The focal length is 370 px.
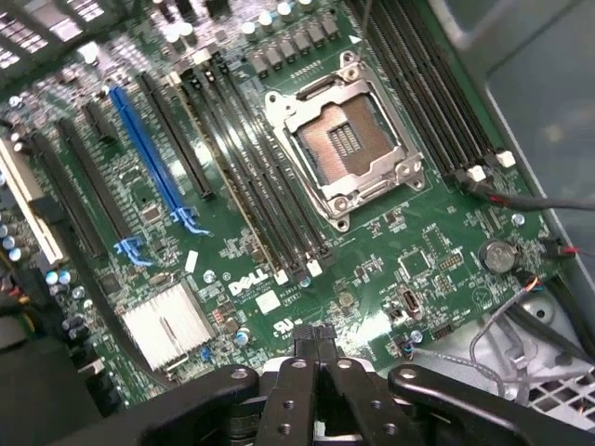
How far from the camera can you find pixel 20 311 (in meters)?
0.198

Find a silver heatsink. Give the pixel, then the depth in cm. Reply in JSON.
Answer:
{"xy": [167, 320], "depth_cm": 23.2}

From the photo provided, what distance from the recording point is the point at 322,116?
0.781 ft

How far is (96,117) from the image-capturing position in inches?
9.24

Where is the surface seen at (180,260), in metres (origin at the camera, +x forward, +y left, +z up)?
(0.243, 0.077, -0.022)

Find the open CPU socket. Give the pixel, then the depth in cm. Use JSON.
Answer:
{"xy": [346, 145], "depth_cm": 23.9}

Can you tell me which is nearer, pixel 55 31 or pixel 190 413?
pixel 190 413

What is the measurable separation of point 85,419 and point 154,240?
0.111 m

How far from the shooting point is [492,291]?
24.0 centimetres

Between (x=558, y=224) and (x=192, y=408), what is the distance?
9.77 inches

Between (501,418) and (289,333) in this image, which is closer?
(501,418)

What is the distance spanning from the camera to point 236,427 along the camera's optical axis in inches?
3.67

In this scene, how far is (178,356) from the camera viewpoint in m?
0.235

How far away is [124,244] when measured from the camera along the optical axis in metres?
0.228

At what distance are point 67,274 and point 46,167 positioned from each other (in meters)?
0.071

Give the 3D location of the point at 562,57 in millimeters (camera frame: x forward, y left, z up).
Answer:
(173, -128, 82)

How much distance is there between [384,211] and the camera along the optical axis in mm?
241

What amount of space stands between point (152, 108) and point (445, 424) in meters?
0.232

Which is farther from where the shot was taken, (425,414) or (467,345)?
(467,345)
